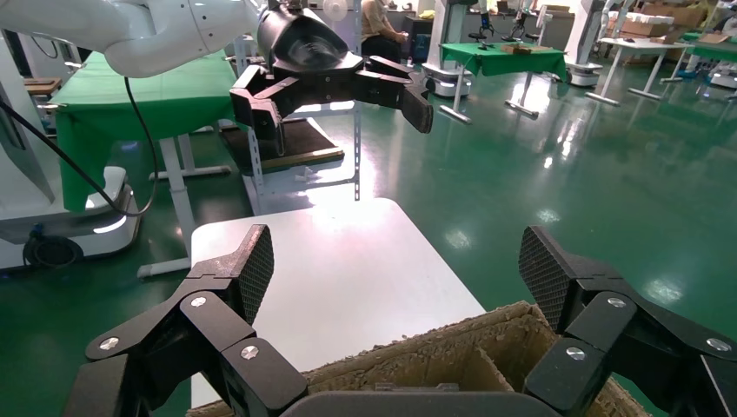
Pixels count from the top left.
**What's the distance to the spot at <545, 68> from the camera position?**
Approximately 151.0 in.

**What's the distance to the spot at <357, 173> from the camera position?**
Approximately 73.6 in.

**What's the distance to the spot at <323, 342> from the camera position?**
Approximately 28.6 in.

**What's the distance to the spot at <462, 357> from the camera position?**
Approximately 17.3 in.

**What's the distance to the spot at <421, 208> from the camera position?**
Approximately 97.2 in.

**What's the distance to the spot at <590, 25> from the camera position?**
Approximately 213.3 in.

